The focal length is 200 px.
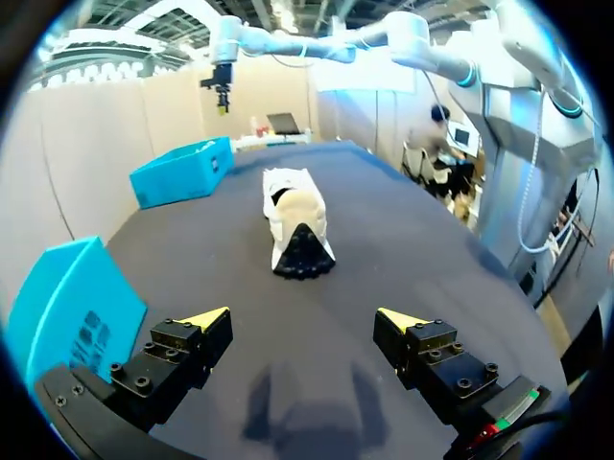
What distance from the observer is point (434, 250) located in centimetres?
31.1

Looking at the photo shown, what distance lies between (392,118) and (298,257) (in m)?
2.42

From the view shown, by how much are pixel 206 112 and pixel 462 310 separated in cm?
313.6

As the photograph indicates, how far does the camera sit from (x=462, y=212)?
1.65 metres

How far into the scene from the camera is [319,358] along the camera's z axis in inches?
7.32

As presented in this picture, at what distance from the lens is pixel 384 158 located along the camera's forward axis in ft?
7.34

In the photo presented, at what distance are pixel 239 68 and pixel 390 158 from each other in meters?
2.25

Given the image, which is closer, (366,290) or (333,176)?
(366,290)

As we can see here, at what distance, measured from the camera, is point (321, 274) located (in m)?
0.29

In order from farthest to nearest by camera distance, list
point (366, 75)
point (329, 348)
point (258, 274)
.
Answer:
point (366, 75)
point (258, 274)
point (329, 348)

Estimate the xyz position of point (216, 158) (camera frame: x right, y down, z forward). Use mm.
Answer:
(-308, -266, 623)

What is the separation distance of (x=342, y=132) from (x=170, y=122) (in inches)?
88.44

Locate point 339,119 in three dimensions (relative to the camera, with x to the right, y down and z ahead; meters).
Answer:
(0.399, -1.354, 2.078)

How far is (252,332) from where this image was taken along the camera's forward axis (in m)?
0.22

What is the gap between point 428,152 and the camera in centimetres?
172.7

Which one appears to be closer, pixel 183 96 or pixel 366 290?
pixel 366 290

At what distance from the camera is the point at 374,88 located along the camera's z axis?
4.767 feet

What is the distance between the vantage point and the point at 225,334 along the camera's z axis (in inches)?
3.82

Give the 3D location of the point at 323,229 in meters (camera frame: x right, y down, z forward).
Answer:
(0.025, -0.007, 0.268)

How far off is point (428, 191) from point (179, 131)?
129.30 inches

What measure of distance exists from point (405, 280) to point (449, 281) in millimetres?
79

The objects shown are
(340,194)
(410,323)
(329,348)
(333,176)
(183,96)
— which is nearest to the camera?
(410,323)

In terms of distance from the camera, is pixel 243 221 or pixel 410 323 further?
pixel 243 221
